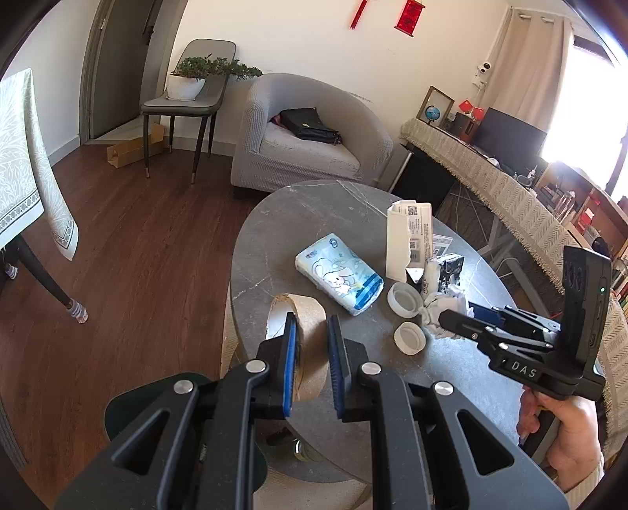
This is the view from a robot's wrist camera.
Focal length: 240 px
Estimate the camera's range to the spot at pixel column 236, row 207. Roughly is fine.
It's about 44 inches away.

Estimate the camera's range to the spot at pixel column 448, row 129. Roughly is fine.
It's about 55 inches away.

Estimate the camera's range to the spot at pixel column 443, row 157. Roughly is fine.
It's about 45 inches away.

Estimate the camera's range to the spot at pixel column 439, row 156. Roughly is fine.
It's about 46 inches away.

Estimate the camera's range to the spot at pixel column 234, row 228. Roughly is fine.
It's about 40 inches away.

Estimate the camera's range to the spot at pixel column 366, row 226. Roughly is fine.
It's about 13 inches away.

